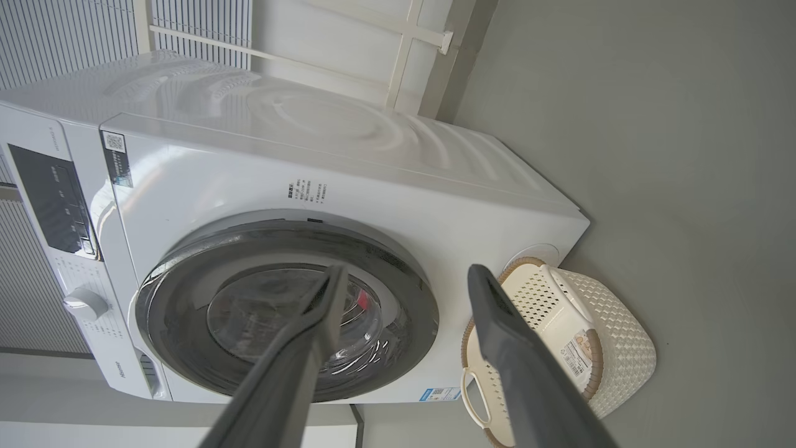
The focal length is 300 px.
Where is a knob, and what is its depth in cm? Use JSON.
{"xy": [84, 305], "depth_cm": 46.9}
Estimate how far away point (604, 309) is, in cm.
42.7
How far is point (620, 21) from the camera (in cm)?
53.9
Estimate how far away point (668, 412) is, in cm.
40.1
